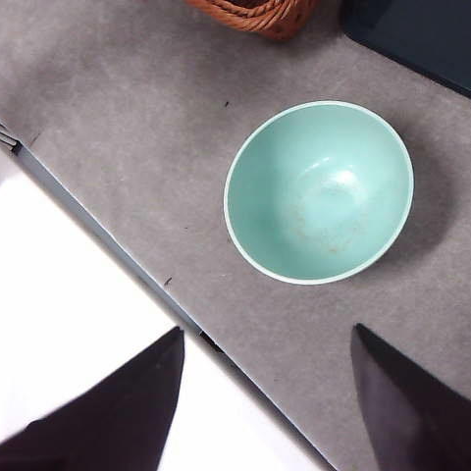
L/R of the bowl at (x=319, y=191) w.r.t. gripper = right
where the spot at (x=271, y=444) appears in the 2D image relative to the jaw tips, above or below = below
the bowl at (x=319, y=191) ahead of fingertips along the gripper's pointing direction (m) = 0.215
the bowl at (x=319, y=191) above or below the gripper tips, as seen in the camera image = above
